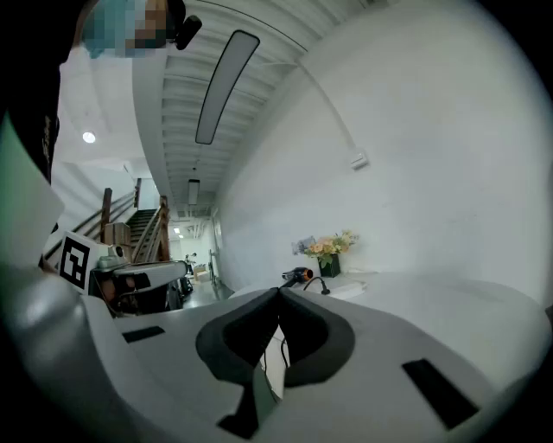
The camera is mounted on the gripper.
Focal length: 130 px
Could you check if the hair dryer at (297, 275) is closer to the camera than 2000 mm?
Yes
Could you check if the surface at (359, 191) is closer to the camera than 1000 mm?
Yes
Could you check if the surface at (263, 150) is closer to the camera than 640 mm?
No
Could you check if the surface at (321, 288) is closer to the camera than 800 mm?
Yes
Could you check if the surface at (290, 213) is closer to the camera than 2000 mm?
Yes
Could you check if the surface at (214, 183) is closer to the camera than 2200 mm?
No
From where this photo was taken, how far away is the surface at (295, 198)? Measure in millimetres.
1025 mm
